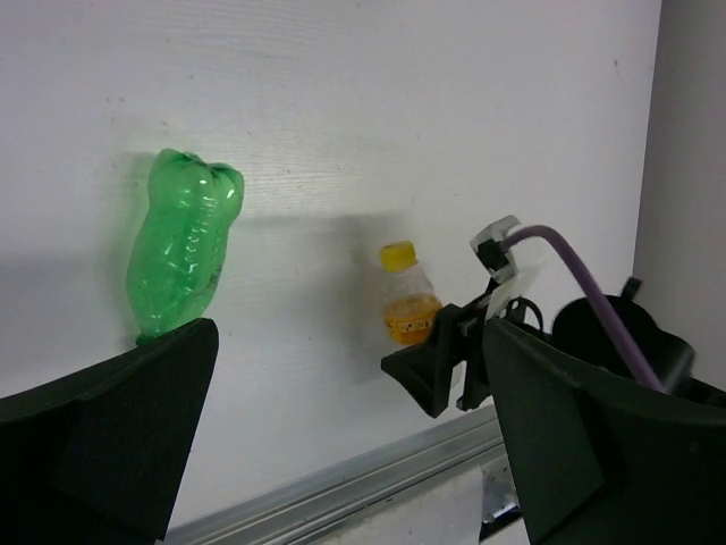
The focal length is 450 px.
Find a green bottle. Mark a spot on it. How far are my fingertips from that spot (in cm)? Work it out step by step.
Where the fingertips would meet: pixel (348, 327), depth: about 14.9 cm
Green bottle: pixel (195, 195), depth: about 29.1 cm
Ahead = object depth - fingertip depth = 29.1 - 14.9 = 14.2 cm
Right of the fingertips: about -10.6 cm
Down from the fingertips: about -7.1 cm
Distance = sqrt(ahead^2 + right^2 + down^2) = sqrt(14.2^2 + (-10.6)^2 + (-7.1)^2) = 19.1 cm
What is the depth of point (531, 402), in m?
0.107
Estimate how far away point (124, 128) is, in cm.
31.1
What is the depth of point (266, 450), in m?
0.412
